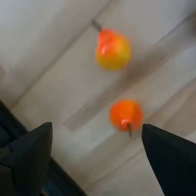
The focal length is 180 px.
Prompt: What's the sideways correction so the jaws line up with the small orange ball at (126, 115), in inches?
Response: right 1.1 in

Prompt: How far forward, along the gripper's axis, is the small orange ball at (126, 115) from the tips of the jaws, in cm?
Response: 4.4 cm

